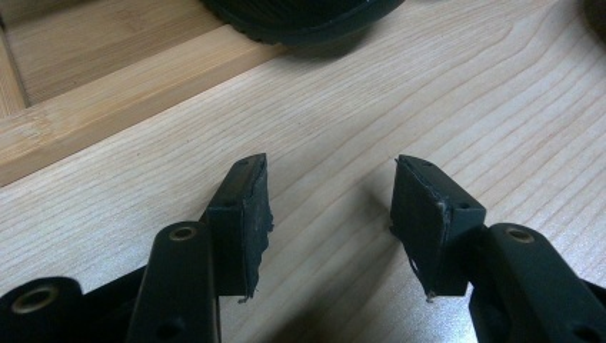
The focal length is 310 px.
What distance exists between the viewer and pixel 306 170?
0.386 ft

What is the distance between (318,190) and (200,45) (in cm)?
8.0

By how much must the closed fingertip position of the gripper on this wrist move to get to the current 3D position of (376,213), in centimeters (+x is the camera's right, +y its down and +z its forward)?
(1.7, 0.7, -0.3)

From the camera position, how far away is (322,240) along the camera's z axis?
10.6cm

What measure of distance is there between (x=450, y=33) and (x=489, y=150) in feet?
0.219

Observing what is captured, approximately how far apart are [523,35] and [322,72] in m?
0.104

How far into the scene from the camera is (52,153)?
4.50 inches

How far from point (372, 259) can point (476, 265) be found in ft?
0.127

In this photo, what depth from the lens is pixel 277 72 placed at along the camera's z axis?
139 mm

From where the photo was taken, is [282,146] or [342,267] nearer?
[342,267]

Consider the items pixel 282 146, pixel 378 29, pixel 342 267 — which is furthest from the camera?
pixel 378 29

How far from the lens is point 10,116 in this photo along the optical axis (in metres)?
0.114

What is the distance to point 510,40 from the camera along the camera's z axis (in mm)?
150

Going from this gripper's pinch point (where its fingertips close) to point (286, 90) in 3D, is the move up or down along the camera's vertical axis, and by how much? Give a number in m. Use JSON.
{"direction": "up", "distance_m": 0.043}

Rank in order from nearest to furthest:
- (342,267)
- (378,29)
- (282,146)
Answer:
(342,267), (282,146), (378,29)

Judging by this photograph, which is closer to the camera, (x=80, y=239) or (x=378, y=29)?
(x=80, y=239)

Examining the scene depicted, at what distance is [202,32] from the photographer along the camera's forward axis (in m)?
0.142

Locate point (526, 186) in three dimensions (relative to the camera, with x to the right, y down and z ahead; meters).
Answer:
(0.084, 0.006, 0.116)

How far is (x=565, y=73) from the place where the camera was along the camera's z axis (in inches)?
5.57

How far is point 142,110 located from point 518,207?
14.8 cm

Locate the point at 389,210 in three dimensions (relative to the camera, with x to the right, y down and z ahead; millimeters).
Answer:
(31, 14, 111)

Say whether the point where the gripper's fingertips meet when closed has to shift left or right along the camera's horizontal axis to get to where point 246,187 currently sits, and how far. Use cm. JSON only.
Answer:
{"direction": "left", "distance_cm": 2.4}

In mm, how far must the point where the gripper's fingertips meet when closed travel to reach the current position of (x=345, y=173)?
10

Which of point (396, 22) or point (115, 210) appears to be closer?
point (115, 210)

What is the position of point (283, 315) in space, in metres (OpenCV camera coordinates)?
(-0.006, 0.044, 0.095)

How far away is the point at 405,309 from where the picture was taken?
97 mm

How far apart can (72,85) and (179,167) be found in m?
0.061
